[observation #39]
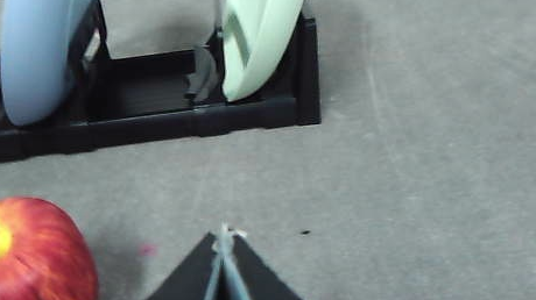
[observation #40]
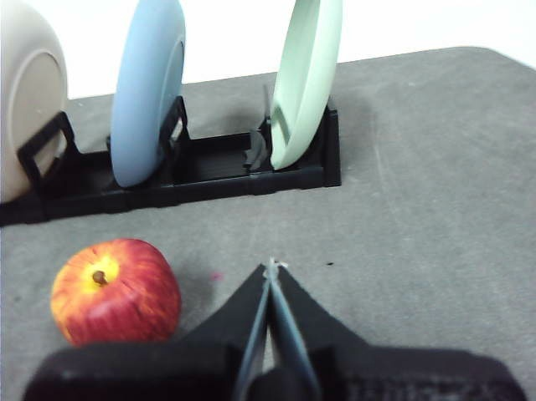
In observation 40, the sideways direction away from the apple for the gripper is right.
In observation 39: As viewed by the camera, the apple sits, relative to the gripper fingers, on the left.
